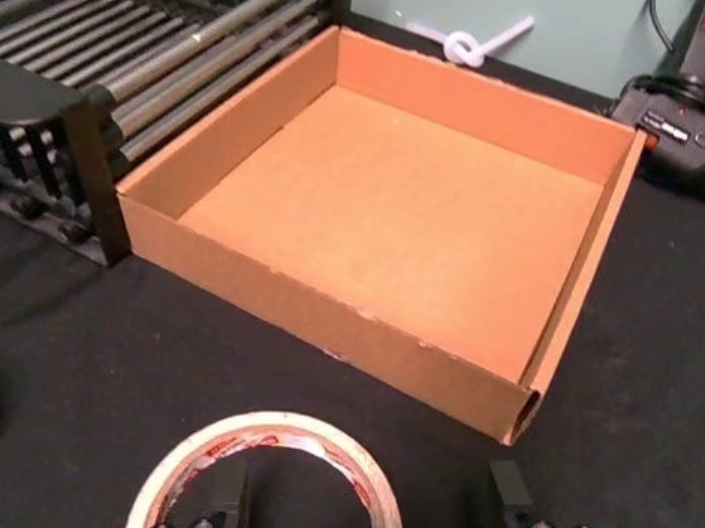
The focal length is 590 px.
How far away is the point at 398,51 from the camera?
1.228 feet

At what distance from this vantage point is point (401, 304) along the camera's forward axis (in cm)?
27.9

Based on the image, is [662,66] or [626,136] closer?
[626,136]

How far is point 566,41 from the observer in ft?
1.396

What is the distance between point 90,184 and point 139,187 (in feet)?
0.092

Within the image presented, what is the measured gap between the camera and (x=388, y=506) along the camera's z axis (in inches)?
7.97

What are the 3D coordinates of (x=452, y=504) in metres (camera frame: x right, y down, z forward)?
(0.037, 0.090, 0.213)

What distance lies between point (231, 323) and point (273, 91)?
149 mm

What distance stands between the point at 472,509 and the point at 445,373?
0.168 feet

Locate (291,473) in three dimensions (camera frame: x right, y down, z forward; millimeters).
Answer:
(-23, 79, 218)

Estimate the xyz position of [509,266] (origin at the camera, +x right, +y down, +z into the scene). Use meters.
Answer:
(0.080, 0.002, 0.303)

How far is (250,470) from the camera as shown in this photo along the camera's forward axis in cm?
21.8

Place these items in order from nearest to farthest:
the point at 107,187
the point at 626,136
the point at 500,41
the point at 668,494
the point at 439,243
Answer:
the point at 668,494, the point at 107,187, the point at 439,243, the point at 626,136, the point at 500,41

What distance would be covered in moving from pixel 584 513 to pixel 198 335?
0.173 m

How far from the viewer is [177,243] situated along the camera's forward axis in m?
0.263

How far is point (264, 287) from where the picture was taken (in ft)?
0.815

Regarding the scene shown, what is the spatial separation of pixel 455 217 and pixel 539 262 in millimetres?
51

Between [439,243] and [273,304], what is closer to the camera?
[273,304]

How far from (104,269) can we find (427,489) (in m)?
0.181

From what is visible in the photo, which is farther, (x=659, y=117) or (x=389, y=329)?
(x=659, y=117)

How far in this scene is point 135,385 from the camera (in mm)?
239

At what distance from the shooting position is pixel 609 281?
0.301 m

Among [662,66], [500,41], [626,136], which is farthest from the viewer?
[500,41]
